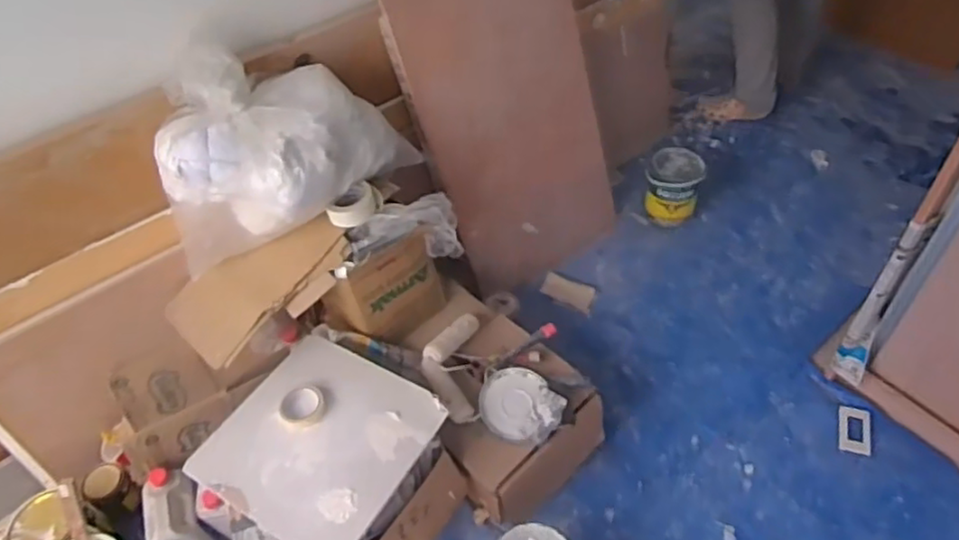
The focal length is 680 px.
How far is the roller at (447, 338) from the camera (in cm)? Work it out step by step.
Endpoints: (425, 359), (475, 315)
Real size ≈ 16.2 cm
Apparent size = √((475 - 425)² + (359 - 315)²) = 67 px
Depth = focal length · real size / apparent size = 680 · 16.2 / 67 = 164.4 cm
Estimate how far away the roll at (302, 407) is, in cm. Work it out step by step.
Endpoints: (279, 406), (326, 406)
Real size ≈ 10.0 cm
Apparent size = 326 - 279 = 47 px
Depth = focal length · real size / apparent size = 680 · 10.0 / 47 = 144.7 cm
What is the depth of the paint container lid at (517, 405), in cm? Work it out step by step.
Endpoints: (478, 404), (567, 404)
Real size ≈ 20.4 cm
Apparent size = 567 - 478 = 89 px
Depth = focal length · real size / apparent size = 680 · 20.4 / 89 = 155.9 cm
